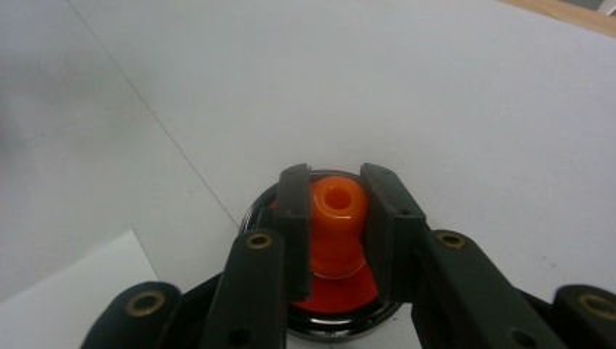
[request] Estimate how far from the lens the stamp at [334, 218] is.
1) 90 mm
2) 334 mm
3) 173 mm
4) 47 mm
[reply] 1
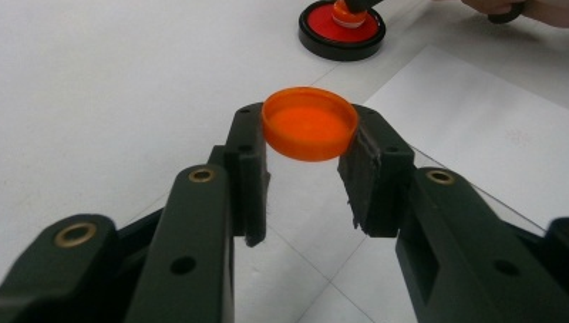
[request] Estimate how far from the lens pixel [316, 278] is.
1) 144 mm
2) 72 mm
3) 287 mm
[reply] 1
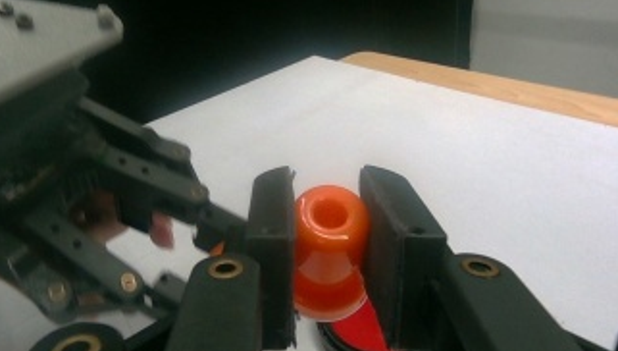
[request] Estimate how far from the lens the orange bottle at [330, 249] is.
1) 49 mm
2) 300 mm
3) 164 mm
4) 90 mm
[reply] 4
